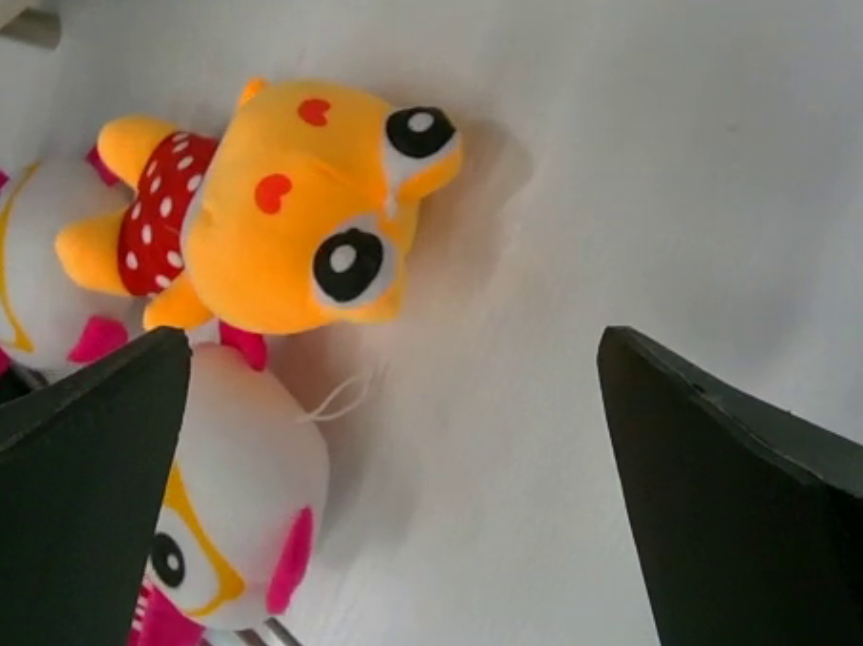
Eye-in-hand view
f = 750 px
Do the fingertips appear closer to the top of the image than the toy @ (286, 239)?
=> No.
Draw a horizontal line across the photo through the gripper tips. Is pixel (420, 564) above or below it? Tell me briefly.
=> In the photo, pixel (420, 564) is below the gripper tips.
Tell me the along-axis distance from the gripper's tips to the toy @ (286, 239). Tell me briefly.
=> 10 centimetres forward.
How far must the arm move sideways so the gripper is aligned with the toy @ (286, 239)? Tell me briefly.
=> Close to 4 centimetres left.
